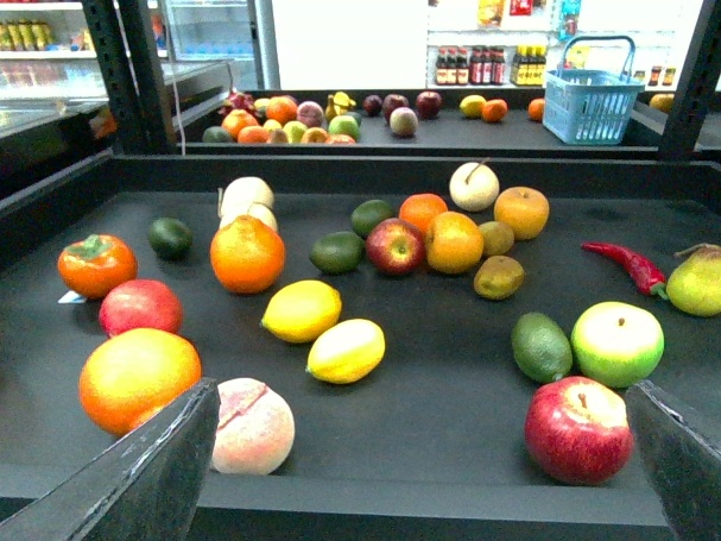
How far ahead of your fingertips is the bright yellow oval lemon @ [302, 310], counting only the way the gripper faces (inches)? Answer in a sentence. The along-axis distance from the fingertips to the bright yellow oval lemon @ [302, 310] works out to 14.5 in.
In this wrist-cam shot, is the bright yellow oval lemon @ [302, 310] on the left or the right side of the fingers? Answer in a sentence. For alignment with the bright yellow oval lemon @ [302, 310], the direction of travel is left.
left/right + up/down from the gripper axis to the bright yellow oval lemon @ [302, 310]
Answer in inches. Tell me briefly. You'd move 3.8 in to the left and 8.4 in down.
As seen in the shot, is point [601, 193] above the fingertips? Yes.
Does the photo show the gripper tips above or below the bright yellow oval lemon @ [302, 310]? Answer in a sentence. In the photo, the gripper tips are below the bright yellow oval lemon @ [302, 310].
